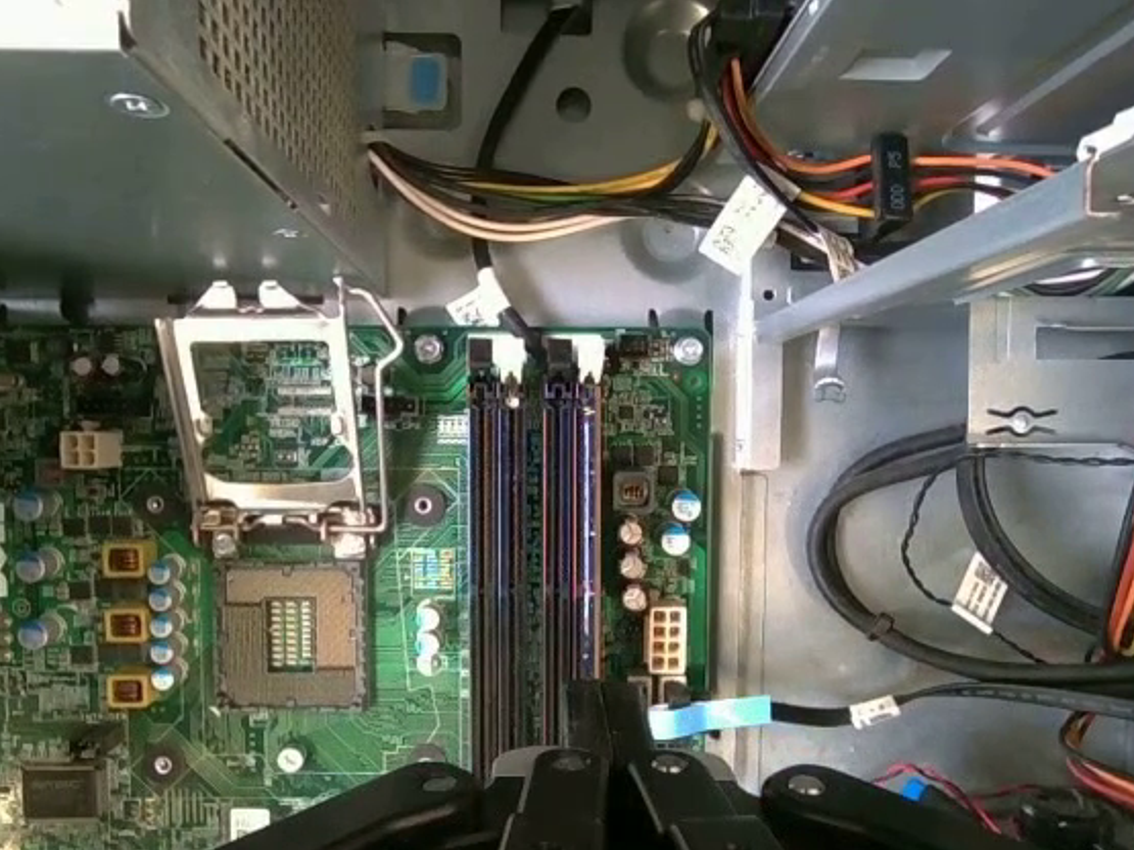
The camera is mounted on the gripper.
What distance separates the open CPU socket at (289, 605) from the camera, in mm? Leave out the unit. 226
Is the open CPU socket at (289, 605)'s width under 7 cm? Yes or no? Yes
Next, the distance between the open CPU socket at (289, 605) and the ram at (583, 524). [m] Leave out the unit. 0.086
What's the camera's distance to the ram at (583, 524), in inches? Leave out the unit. 8.5
